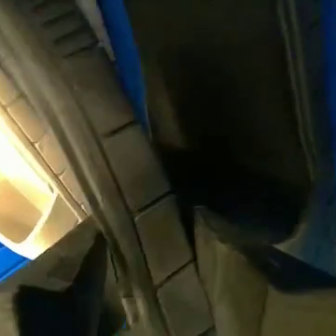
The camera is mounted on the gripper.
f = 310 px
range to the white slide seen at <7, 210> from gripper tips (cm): 14.8
